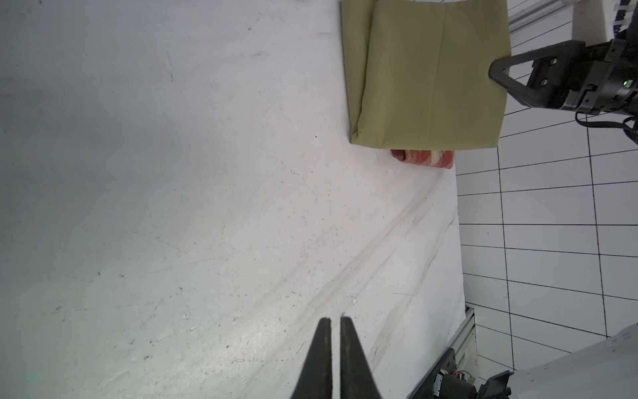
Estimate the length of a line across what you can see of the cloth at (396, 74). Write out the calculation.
Physical size ≈ 18.8 cm
Edge pixels: (345, 74), (487, 74)
Size in the image = 487 − 345 = 142 px
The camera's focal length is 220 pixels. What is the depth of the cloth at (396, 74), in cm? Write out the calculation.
Distance = focal length × physical size ÷ size in the image = 220 × 18.8 ÷ 142 = 29.1 cm
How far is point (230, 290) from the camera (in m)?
0.191
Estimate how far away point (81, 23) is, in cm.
13.7
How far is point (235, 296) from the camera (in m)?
0.194
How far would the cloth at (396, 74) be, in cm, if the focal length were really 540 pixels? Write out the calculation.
Distance = focal length × physical size ÷ size in the image = 540 × 18.8 ÷ 142 = 71.5 cm
